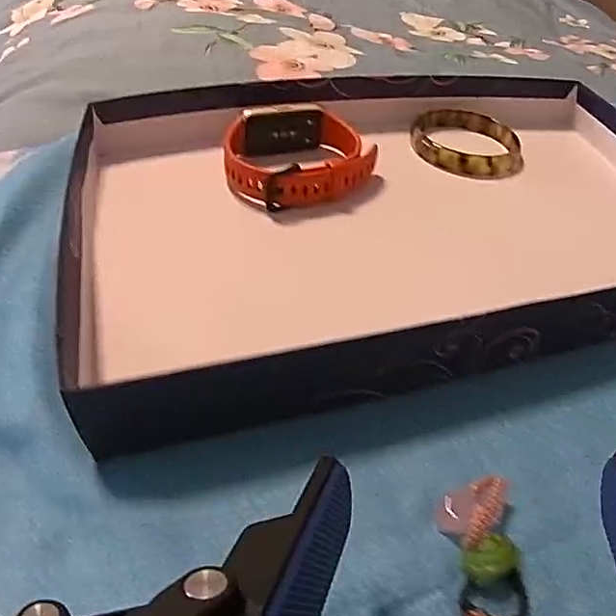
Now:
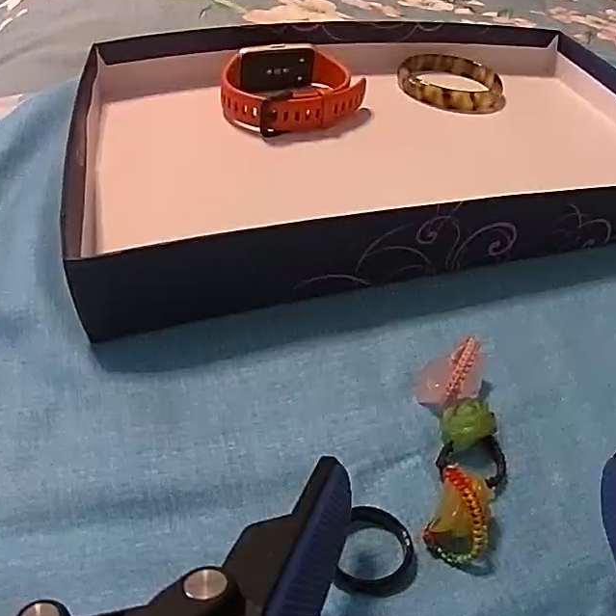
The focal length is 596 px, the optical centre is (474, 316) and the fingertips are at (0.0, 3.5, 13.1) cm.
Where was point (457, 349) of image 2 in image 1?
[479, 481]
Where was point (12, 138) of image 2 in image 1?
[5, 208]
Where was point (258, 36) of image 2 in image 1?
[263, 94]
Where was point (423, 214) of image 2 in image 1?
[443, 329]
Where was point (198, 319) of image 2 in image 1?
[206, 438]
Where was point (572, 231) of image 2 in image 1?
[595, 326]
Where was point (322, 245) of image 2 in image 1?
[336, 362]
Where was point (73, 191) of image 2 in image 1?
[68, 294]
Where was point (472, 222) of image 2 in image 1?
[494, 330]
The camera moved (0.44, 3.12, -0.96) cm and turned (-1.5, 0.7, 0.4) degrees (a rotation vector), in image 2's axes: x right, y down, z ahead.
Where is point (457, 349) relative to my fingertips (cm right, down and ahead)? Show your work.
Same point in image 1: (479, 481)
Lens distortion: small
Corrected for the turn = (479, 481) rotated by (1.5, -0.7, -0.4) degrees = (473, 464)
Shift in y = 464 - 349 = 115 px
Pixels from centre = 464 - 316 = 148 px
Depth = (focal length * move down - pixels from centre * move ahead) / shift = (596 * 3.12 - 148 * (-0.96)) / 115 = (1859.52 - (-142.08)) / 115 = 2001.6 / 115 = 17.4 cm
Right of the camera = (x - centre x) * depth / focal length = (457 - 474) * 17.4 / 596 = -0.5 cm
Down from the camera = (y - centre y) * depth / focal length = (349 - 316) * 17.4 / 596 = 1.0 cm
From the fingertips = (right, down, depth) - fingertips = (-0.5, 1.0, 17.4) - (0.0, 3.5, 13.1) = (-0.5, -2.5, 4.3) cm
Between the fingers? no
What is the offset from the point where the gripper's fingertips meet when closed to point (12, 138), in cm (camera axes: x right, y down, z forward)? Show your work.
Same point in image 1: (5, 208)
Lens distortion: too large to triangulate
Estimated depth: about 20.3 cm
Right of the camera: about -21.4 cm
Down from the camera: about -8.2 cm
From the fingertips = (right, down, depth) - fingertips = (-21.4, -8.2, 20.3) - (0.0, 3.5, 13.1) = (-21.4, -11.7, 7.2) cm
Between the fingers? no
